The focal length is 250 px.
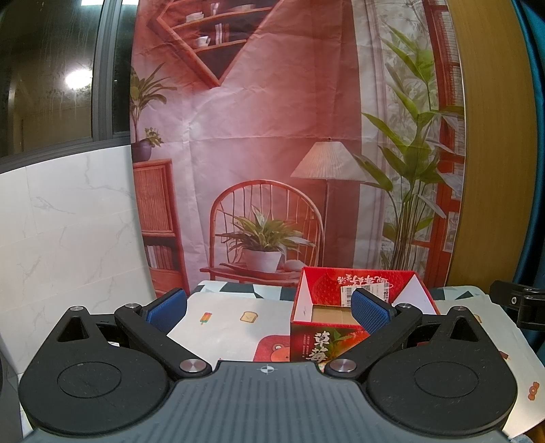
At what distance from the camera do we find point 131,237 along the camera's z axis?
3.691 feet

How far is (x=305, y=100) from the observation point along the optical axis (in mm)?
686

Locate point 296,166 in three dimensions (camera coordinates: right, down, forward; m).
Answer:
(0.093, -0.196, 0.767)

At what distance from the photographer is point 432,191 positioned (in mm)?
697

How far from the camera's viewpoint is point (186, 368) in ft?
0.188

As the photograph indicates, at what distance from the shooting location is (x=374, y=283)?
1.979 feet

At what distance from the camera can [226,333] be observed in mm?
594

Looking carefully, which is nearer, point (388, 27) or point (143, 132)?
point (388, 27)

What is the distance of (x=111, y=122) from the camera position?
1.011 meters

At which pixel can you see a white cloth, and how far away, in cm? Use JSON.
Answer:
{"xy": [224, 320], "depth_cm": 64.5}

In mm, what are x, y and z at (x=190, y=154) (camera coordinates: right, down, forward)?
(-261, -254, 813)

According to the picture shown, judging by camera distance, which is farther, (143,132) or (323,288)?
(143,132)

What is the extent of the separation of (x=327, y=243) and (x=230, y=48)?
72.9cm

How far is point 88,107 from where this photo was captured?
0.905 metres

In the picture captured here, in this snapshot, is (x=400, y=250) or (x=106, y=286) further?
(x=106, y=286)

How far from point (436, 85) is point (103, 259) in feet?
4.917

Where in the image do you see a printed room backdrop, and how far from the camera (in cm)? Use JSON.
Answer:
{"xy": [259, 136], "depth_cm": 75.4}

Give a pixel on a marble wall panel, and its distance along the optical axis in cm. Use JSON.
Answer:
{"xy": [68, 221], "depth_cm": 83.8}

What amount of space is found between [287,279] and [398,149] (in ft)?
1.951

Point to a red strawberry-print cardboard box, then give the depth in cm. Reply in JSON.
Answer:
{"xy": [344, 283], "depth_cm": 62.3}

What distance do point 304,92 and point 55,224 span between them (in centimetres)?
107.2
